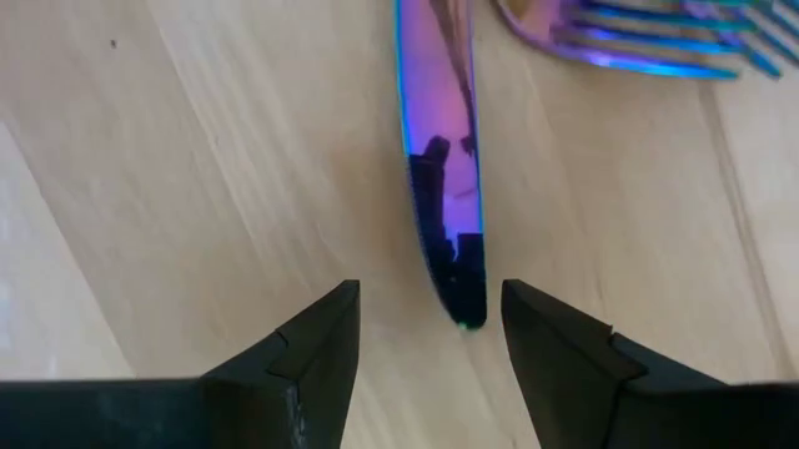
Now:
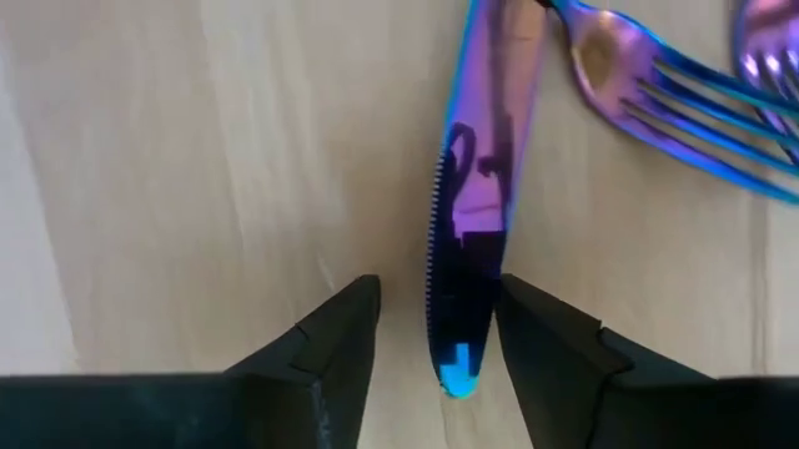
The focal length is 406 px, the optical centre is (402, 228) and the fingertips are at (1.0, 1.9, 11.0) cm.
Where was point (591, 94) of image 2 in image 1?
[520, 28]
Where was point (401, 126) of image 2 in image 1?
[368, 111]
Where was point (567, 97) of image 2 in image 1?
[502, 39]
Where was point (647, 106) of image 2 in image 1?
[571, 27]
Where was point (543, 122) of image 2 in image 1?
[488, 69]
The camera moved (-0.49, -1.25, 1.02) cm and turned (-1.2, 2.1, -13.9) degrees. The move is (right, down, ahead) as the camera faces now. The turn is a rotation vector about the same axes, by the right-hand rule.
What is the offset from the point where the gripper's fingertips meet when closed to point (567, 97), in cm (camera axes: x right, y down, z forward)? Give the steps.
Same point in image 1: (502, 39)
Lens distortion: small
Without the rotation = (502, 39) rotated by (1.2, -2.1, 13.9) degrees = (531, 59)
Parallax in y = 59 - 97 = -38 px
Pixels from centre = 59 - 228 = -169 px
Depth = (focal length * move down - pixels from centre * move ahead) / parallax = (406 * (-1.25) - (-169) * 1.02) / (-38) = (-507.5 - (-172.38)) / (-38) = -335.12 / (-38) = 8.8 cm
Right of the camera = (x - centre x) * depth / focal length = (567 - 402) * 8.8 / 406 = 3.6 cm
Down from the camera = (y - centre y) * depth / focal length = (97 - 228) * 8.8 / 406 = -2.8 cm
Offset = (right, down, depth) - fingertips = (3.6, -2.8, 8.8) - (1.0, 1.9, 11.0) = (2.6, -4.7, -2.2) cm
Between the fingers? no
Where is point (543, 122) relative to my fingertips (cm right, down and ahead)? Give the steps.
Same point in image 1: (488, 69)
Lens distortion: small
Without the rotation = (488, 69) rotated by (1.2, -2.1, 13.9) degrees = (510, 84)
Parallax in y = 84 - 122 = -38 px
Pixels from centre = 84 - 228 = -144 px
Depth = (focal length * move down - pixels from centre * move ahead) / parallax = (406 * (-1.25) - (-144) * 1.02) / (-38) = (-507.5 - (-146.88)) / (-38) = -360.62 / (-38) = 9.5 cm
Right of the camera = (x - centre x) * depth / focal length = (543 - 402) * 9.5 / 406 = 3.3 cm
Down from the camera = (y - centre y) * depth / focal length = (122 - 228) * 9.5 / 406 = -2.5 cm
Offset = (right, down, depth) - fingertips = (3.3, -2.5, 9.5) - (1.0, 1.9, 11.0) = (2.3, -4.4, -1.5) cm
Between the fingers? no
